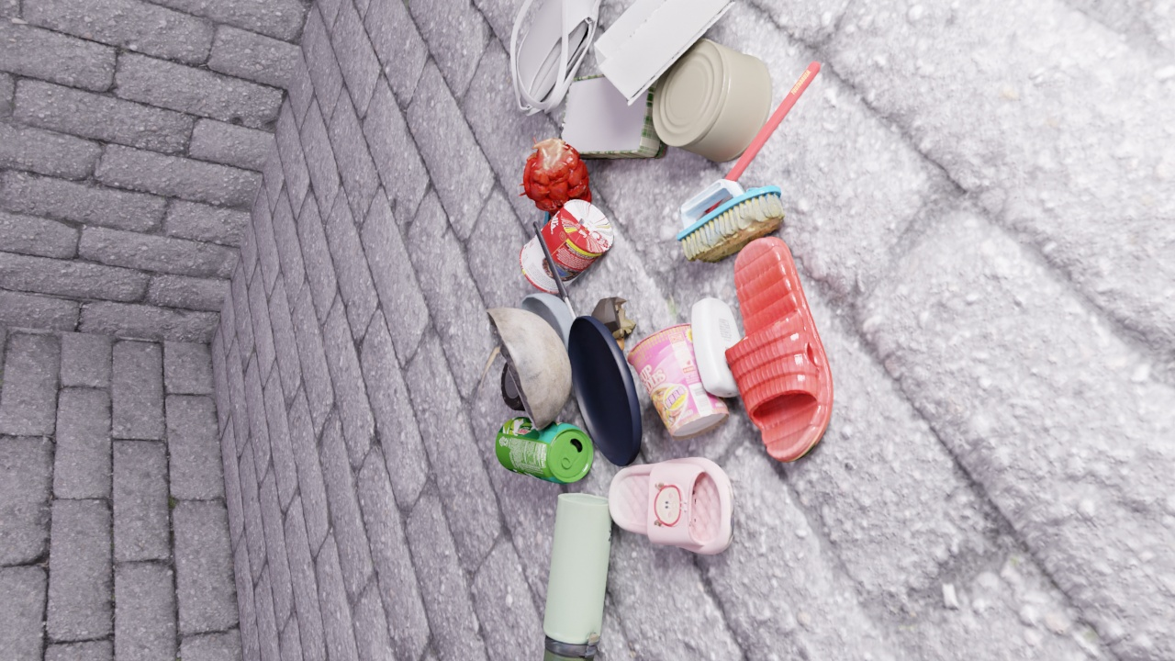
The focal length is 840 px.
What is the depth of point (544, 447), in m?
1.15
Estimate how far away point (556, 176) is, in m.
1.15
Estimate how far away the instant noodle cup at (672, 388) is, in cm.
96.3
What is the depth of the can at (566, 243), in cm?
119.6
